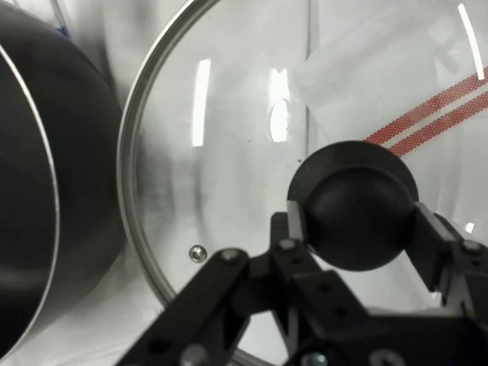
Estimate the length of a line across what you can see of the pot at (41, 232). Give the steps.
Real size: about 18.6 cm
Opposite edges: (41, 22), (41, 330)
Apparent size = 330 - 22 = 308 px
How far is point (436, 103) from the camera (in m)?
0.272
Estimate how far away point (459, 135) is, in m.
0.275
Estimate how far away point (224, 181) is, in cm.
29.8
